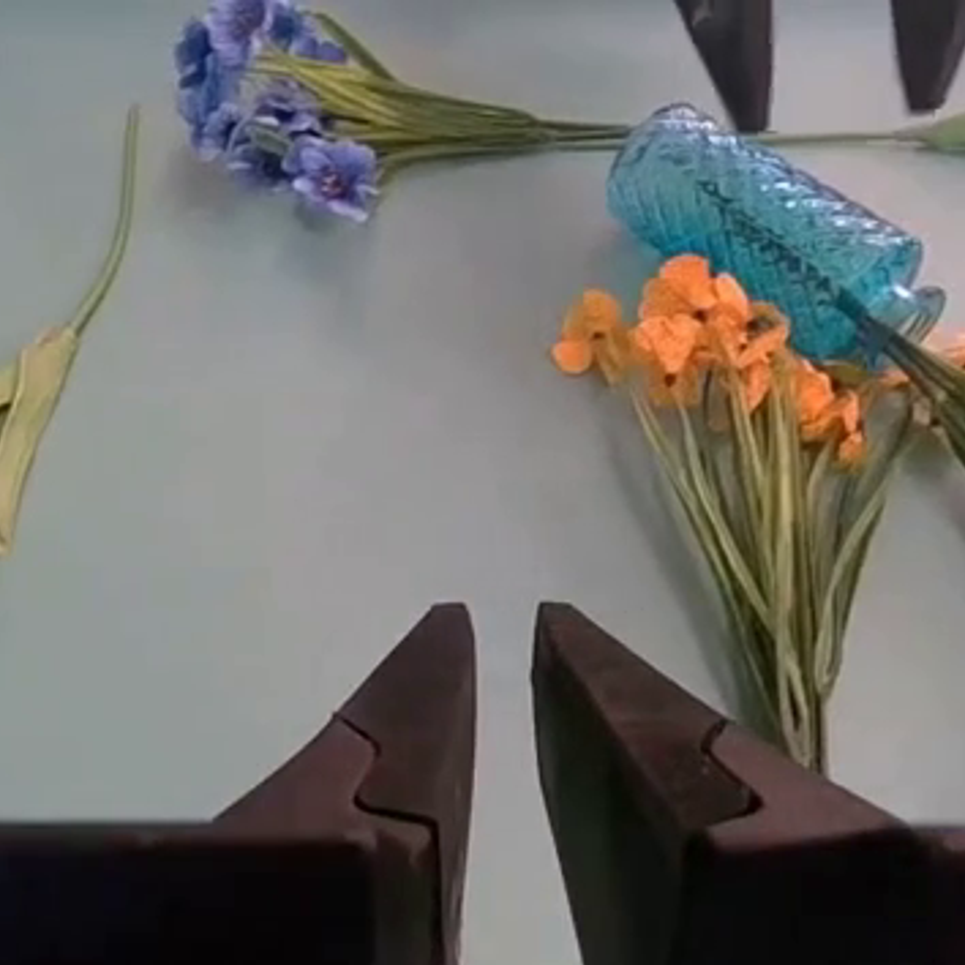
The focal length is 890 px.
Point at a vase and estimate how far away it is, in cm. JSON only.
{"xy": [715, 200], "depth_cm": 33.9}
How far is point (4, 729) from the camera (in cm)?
23.2
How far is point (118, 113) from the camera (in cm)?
44.0
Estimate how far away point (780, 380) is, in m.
0.298
